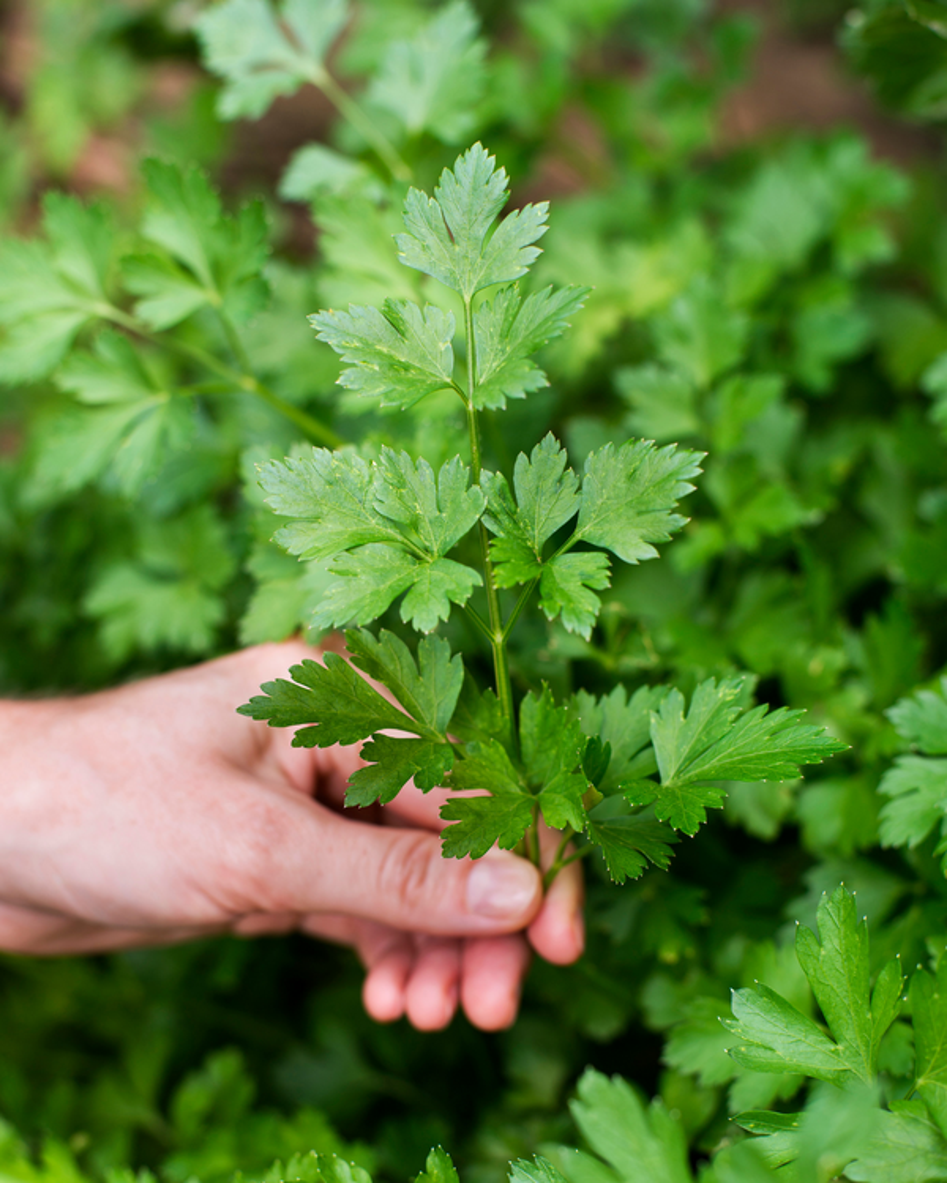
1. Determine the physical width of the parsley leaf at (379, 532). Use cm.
roughly 4.4 centimetres
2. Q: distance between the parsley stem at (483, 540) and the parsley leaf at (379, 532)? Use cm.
roughly 2.5 centimetres
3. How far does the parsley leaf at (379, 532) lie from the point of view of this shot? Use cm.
roughly 29.8 centimetres
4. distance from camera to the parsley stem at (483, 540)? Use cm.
roughly 30.2 centimetres
